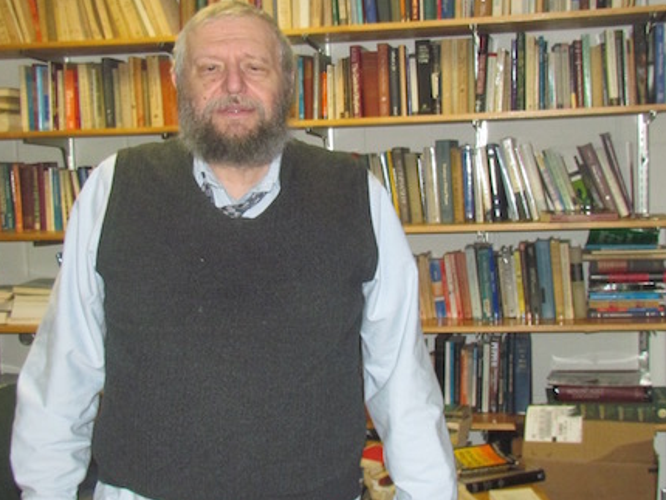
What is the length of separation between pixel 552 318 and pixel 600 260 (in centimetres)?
26

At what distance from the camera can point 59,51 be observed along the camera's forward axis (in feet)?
9.80

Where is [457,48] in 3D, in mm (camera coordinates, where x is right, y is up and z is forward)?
(425, 687, 2789)

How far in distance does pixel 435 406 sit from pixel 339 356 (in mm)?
182

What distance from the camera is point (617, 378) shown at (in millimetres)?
2876

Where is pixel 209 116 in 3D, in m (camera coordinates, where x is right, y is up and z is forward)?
(-0.21, 0.23, 1.39)

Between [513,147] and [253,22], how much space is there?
5.11 ft

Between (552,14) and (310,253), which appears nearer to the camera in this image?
(310,253)

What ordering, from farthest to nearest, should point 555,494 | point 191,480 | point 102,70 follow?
point 102,70, point 555,494, point 191,480

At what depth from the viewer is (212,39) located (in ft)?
4.66

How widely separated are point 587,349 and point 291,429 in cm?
207

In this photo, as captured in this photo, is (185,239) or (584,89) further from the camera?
(584,89)

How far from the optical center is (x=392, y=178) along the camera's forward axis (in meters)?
2.85

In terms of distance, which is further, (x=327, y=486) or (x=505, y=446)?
(x=505, y=446)

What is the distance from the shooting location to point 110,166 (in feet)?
4.57

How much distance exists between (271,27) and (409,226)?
1410 millimetres

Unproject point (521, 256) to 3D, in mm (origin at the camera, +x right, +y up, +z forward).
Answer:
(654, -21, 2857)

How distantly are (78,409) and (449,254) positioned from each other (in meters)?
1.79

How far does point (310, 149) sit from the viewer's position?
147cm

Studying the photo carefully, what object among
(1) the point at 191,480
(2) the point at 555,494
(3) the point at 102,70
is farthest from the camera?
(3) the point at 102,70

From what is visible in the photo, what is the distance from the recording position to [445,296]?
9.51 feet

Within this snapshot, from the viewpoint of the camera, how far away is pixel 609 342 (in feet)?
10.00

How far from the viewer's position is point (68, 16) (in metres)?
2.92
